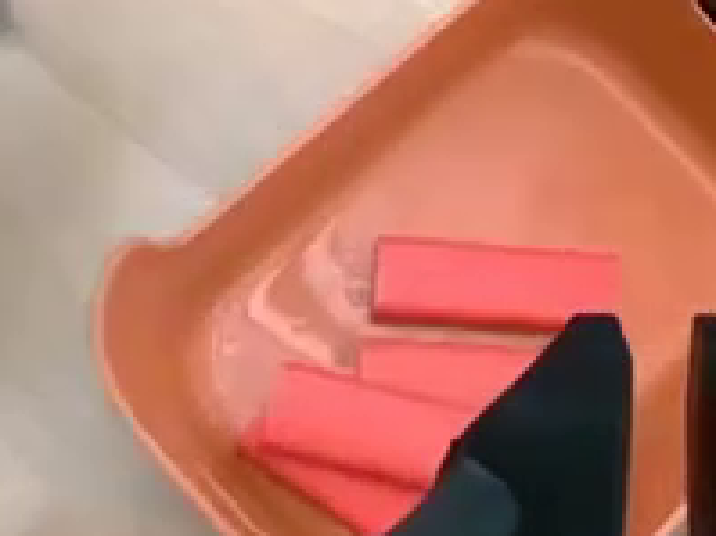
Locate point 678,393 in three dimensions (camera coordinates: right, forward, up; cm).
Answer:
(9.8, 35.1, -3.8)

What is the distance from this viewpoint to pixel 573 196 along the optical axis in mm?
381

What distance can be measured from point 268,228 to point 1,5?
11.5cm

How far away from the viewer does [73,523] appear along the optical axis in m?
0.354

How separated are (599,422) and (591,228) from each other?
29.9cm

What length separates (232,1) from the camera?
0.387 metres

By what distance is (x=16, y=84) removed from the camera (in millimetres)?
376

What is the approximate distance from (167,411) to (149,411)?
0.067 feet

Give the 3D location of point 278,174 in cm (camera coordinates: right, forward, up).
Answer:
(-2.1, 33.0, 2.7)

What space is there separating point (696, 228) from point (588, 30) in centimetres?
7.6

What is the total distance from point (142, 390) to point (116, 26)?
0.447 ft

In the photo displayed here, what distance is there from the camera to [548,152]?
383 millimetres

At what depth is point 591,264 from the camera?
365 millimetres

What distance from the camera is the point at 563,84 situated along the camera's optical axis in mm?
387

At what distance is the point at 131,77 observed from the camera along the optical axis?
380 millimetres

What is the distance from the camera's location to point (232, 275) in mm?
362

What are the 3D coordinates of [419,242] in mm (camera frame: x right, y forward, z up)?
(20, 361, 8)

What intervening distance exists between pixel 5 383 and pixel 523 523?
30.8 cm
